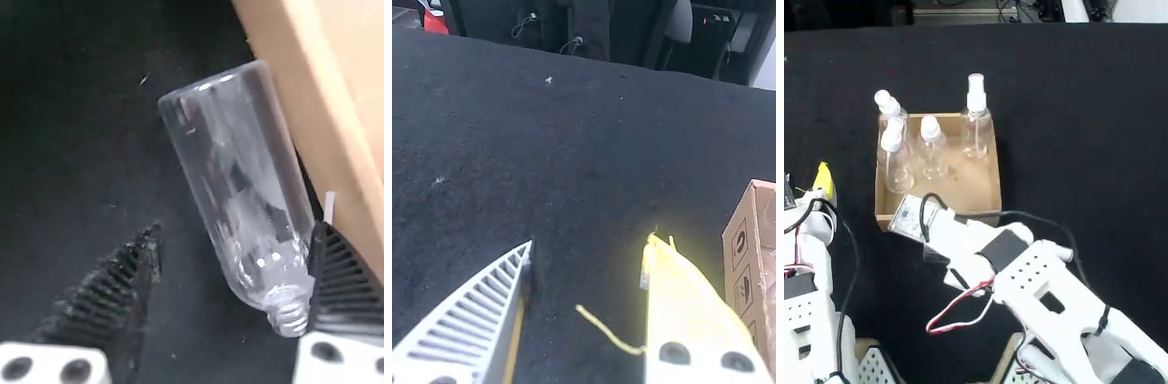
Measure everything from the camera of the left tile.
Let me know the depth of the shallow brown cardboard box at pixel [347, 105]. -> About 11 cm
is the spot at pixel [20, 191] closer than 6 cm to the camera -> Nope
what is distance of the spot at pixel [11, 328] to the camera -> About 17 cm
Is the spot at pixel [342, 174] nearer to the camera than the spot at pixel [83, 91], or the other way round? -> The spot at pixel [342, 174]
